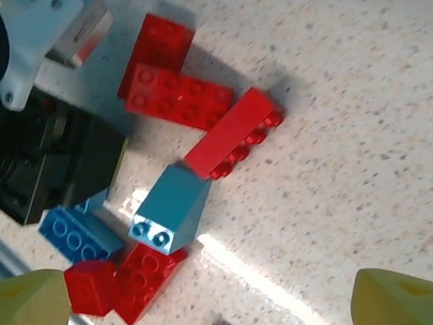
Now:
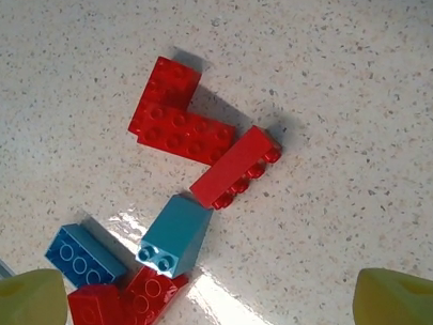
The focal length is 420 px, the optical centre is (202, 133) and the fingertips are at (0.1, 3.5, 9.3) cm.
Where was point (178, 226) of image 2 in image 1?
[173, 198]
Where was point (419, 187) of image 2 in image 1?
out of view
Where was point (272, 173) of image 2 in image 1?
[275, 138]
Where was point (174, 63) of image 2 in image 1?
[164, 21]
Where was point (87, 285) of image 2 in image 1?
[82, 262]
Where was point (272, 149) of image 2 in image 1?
[273, 112]
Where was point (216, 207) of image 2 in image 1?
[214, 177]
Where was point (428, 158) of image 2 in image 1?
out of view
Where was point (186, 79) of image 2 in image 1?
[178, 38]
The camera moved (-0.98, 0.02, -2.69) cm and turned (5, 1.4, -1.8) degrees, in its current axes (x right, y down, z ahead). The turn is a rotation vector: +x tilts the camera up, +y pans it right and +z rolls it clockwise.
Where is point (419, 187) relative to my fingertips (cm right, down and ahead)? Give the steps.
Match in image 1: out of view, so can't triangulate
Depth by eye ≈ 26.6 cm
Right of the camera ≈ 13.9 cm
Down from the camera ≈ 3.4 cm
Offset = (right, down, depth) - fingertips = (13.9, 3.4, 26.6) - (0.1, 3.5, 9.3) = (13.8, -0.1, 17.3) cm
Between the fingers? no
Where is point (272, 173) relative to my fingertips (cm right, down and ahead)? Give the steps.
Match in image 1: (275, 138)
Lens distortion: small
With the camera's turn undone = (275, 138) rotated by (-5, -1.4, 1.8) degrees = (264, 177)
Shift in x = 264 - 272 = -8 px, too small to triangulate
Depth by eye ≈ 30.2 cm
Right of the camera = (x - centre x) * depth / focal length = (272 - 202) * 30.2 / 420 = 5.0 cm
Down from the camera = (y - centre y) * depth / focal length = (173 - 133) * 30.2 / 420 = 2.9 cm
Offset = (right, down, depth) - fingertips = (5.0, 2.9, 30.2) - (0.1, 3.5, 9.3) = (4.9, -0.6, 20.9) cm
Between the fingers? no
